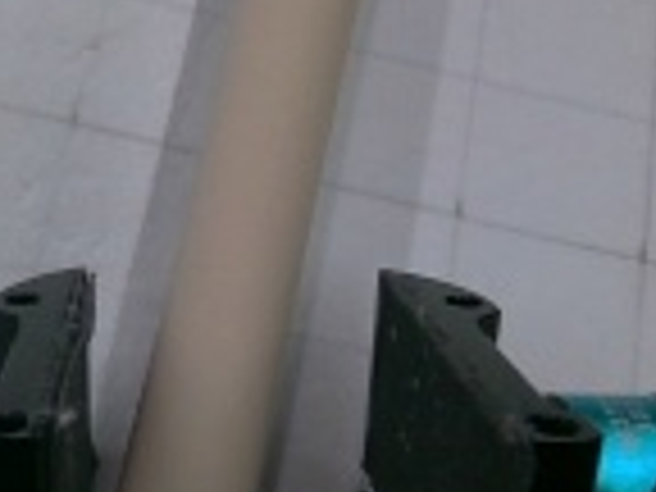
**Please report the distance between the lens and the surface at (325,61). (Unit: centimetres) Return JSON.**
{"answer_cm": 10.5}

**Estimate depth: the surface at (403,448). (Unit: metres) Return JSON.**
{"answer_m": 0.091}

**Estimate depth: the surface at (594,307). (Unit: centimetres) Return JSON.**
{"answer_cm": 12.8}

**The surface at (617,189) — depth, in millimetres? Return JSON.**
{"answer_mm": 135}

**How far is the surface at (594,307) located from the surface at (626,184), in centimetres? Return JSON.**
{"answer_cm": 1.8}

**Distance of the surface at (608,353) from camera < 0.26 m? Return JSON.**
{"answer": true}

